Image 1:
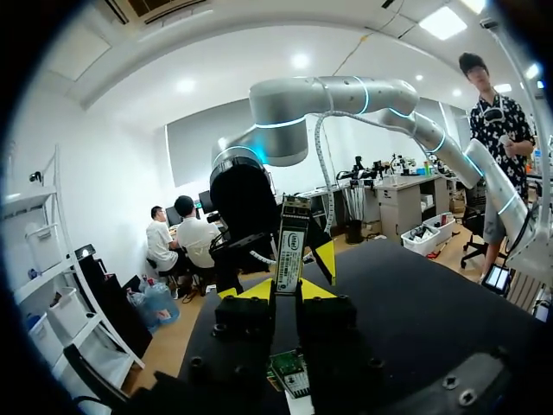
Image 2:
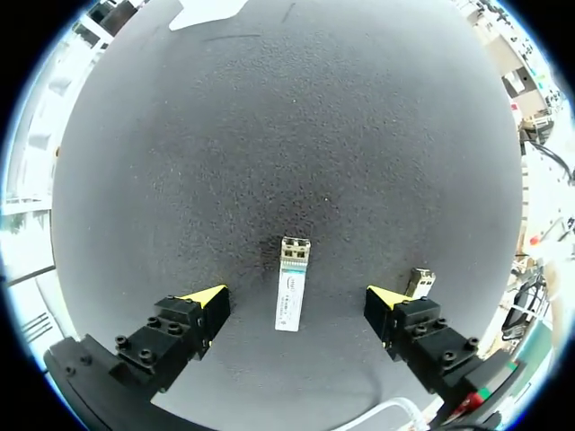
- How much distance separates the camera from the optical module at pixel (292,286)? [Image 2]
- The depth is 4 inches.
